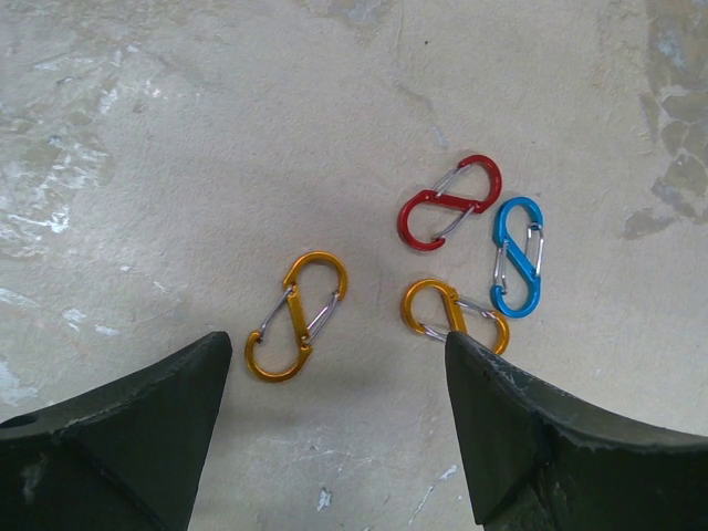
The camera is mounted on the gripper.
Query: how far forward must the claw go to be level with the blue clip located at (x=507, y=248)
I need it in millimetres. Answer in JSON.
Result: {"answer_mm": 46}
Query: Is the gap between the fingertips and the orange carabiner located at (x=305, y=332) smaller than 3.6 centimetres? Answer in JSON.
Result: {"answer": true}
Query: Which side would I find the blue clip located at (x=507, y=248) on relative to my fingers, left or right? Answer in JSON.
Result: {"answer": "right"}
